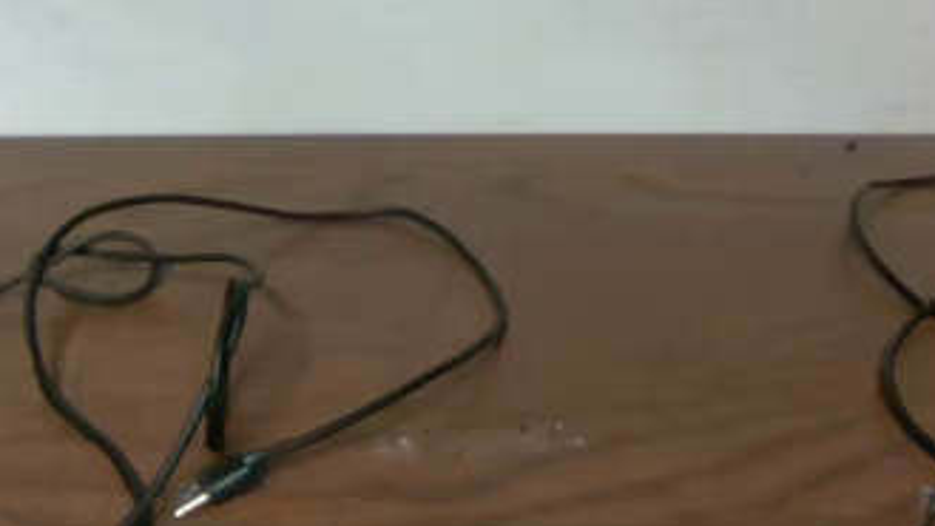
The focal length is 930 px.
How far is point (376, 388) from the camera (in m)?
0.390
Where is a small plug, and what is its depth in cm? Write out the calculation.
Pixel: (228, 479)
Edge pixels: (182, 496), (266, 462)
Apparent size = sqrt((266 - 182)^2 + (496 - 462)^2) = 91 px
Real size ≈ 3.2 cm
Depth = focal length * real size / apparent size = 930 * 3.2 / 91 = 32.7 cm
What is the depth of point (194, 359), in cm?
40.3
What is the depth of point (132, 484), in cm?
33.7
